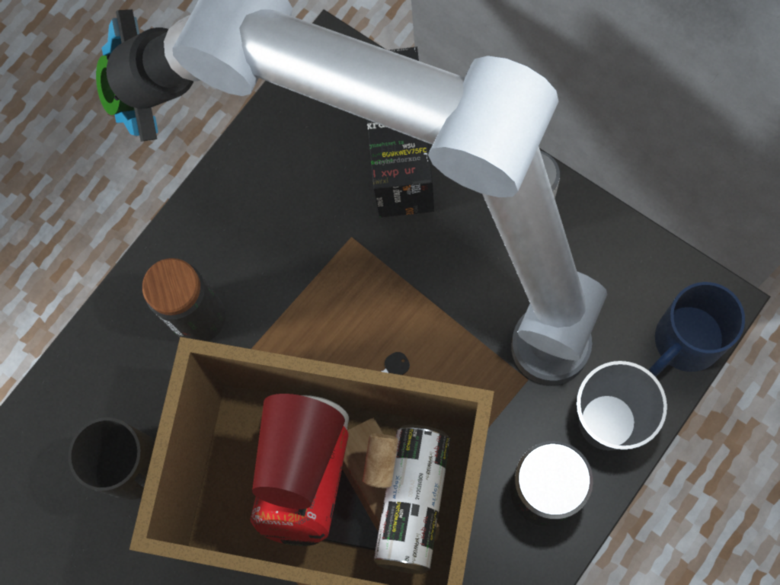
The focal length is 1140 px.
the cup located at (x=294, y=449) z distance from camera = 40.0 inches
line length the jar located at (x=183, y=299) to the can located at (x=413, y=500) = 11.8 inches
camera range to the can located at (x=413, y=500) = 41.9 inches
